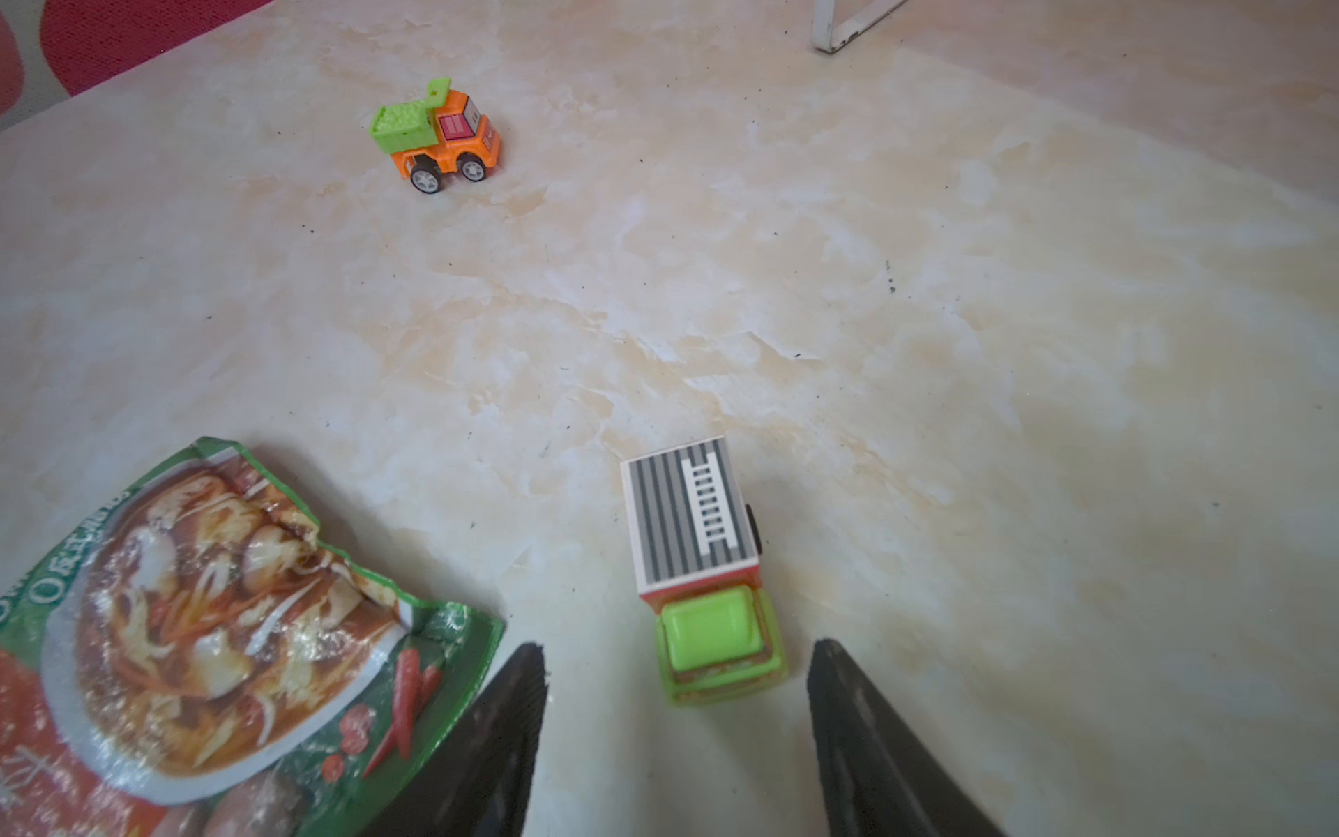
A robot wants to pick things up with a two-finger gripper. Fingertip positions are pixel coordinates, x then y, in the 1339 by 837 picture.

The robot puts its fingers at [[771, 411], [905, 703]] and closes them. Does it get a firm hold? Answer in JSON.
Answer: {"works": false, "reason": "misses"}

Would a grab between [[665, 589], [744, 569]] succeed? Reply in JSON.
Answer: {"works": false, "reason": "too_narrow"}

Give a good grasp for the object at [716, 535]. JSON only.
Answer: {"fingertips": [[612, 601], [799, 557]]}

